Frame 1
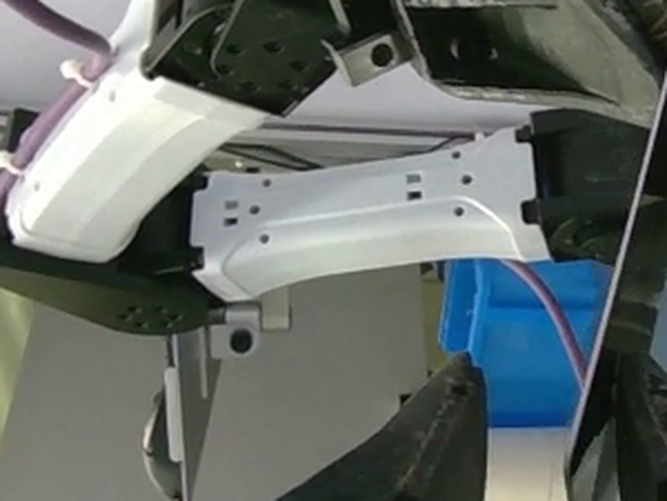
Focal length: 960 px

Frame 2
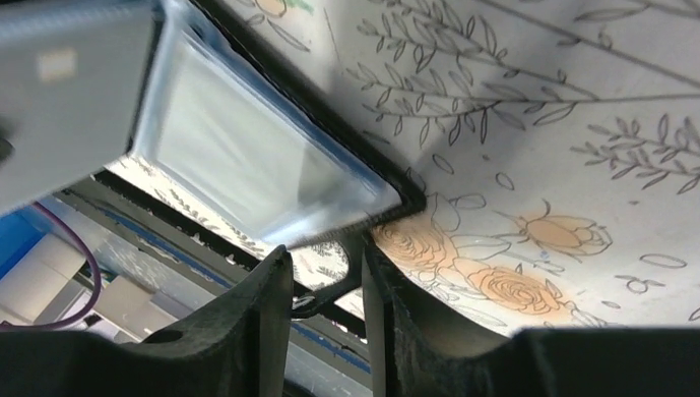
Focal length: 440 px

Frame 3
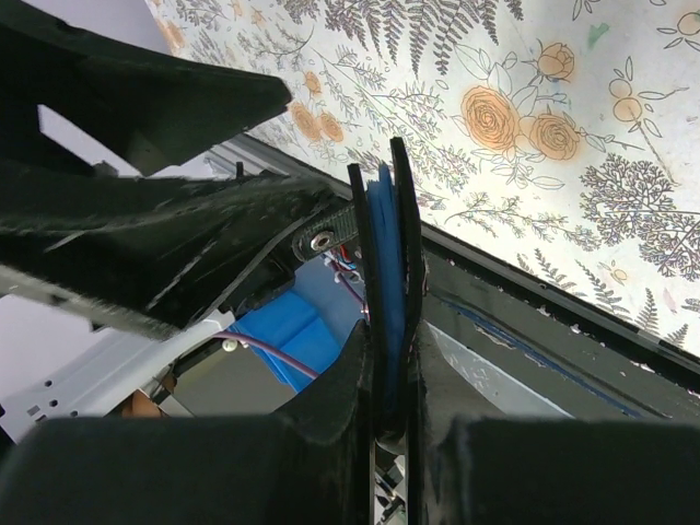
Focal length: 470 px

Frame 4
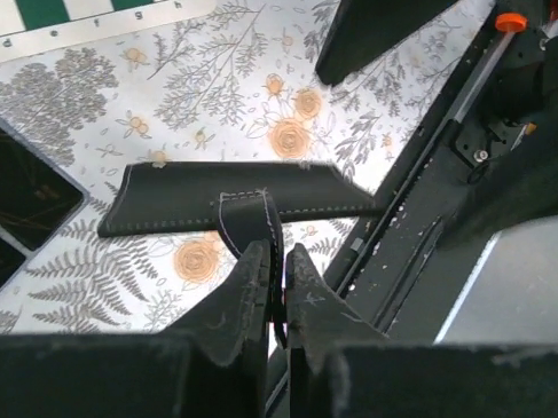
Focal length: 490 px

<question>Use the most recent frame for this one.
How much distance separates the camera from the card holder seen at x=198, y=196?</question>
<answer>About 19.5 cm from the camera.</answer>
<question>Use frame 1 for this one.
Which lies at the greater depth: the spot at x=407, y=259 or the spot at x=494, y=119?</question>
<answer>I think the spot at x=494, y=119.</answer>
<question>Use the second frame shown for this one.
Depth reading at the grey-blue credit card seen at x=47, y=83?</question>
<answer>Roughly 10.7 cm.</answer>
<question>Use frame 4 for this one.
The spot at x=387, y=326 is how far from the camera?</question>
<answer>It's about 52.0 cm away.</answer>
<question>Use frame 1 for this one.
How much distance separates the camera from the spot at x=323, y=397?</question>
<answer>It's roughly 265.7 cm from the lens.</answer>
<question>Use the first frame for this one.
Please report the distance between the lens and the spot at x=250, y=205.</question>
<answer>55.0 cm, roughly.</answer>
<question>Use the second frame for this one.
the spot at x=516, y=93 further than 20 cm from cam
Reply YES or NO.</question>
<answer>NO</answer>
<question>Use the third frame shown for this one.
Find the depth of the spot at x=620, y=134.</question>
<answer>20.6 cm or so.</answer>
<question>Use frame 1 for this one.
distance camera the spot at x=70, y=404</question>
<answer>260.8 cm.</answer>
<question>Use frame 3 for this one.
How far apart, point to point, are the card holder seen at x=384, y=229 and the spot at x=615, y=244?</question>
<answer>Roughly 18.5 cm in a straight line.</answer>
